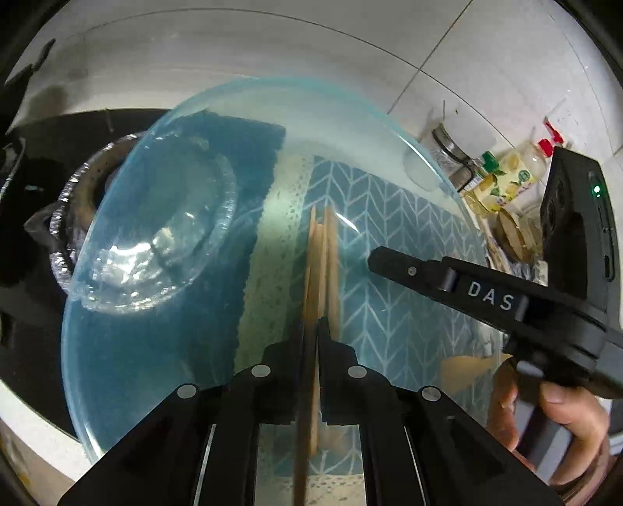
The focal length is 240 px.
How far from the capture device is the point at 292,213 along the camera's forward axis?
0.23 metres

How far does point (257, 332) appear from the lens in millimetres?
176

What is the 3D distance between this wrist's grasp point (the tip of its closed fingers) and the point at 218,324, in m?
0.08

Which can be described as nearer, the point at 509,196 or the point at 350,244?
the point at 350,244

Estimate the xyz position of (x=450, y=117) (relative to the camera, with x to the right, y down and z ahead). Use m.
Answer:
(0.206, -0.216, 0.261)

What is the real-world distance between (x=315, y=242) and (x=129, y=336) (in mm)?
185

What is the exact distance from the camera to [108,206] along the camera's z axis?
6.6 cm

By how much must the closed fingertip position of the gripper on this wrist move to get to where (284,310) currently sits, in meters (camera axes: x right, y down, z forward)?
(-0.021, 0.004, 0.063)

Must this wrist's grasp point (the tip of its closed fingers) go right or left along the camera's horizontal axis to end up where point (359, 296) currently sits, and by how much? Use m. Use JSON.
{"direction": "right", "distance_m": 0.048}

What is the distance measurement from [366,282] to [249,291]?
0.385ft

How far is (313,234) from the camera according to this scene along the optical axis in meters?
0.23

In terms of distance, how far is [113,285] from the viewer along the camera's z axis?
151 millimetres

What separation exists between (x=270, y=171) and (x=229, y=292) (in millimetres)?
138

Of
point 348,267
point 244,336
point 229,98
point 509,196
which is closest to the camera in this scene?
point 229,98

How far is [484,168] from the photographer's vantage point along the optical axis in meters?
0.33

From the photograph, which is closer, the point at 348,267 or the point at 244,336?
the point at 244,336

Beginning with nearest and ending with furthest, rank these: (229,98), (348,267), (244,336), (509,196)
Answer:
1. (229,98)
2. (244,336)
3. (348,267)
4. (509,196)

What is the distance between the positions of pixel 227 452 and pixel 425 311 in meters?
0.26

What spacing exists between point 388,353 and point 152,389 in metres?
0.22

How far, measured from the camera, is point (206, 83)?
27.6cm

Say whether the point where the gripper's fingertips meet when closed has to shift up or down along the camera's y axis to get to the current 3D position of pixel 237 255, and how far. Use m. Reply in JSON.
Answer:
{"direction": "up", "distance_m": 0.041}

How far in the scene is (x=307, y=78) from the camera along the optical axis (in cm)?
29.0

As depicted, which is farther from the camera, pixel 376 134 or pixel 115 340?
pixel 376 134

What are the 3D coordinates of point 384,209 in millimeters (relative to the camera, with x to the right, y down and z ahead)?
(95, -69, 293)

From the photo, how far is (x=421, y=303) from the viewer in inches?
10.07

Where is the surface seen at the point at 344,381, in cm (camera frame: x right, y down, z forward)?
(1.2, 4.1, 7.5)

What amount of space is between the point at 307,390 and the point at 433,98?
431 mm
